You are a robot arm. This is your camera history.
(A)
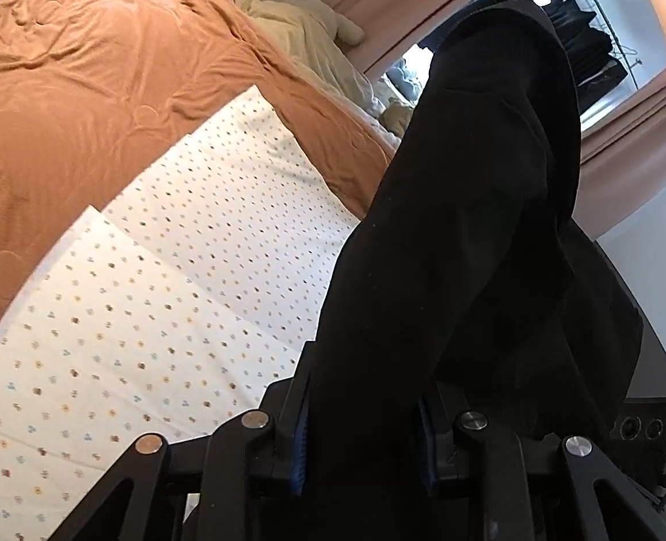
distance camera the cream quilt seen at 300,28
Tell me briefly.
Roughly 86.1 centimetres.

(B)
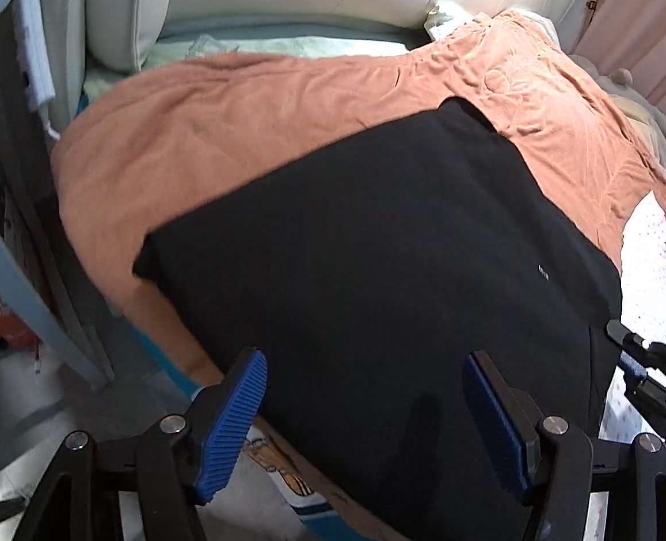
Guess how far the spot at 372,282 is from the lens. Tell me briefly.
Looks like 15.4 centimetres.

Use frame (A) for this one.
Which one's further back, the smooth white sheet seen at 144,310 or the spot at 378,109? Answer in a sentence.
The spot at 378,109 is the farther one.

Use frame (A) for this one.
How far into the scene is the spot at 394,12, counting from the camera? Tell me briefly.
Around 121.2 centimetres.

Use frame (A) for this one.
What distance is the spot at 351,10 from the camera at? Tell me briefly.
About 123.7 centimetres from the camera.

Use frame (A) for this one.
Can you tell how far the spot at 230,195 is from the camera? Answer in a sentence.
The camera is 59.1 centimetres from the spot at 230,195.

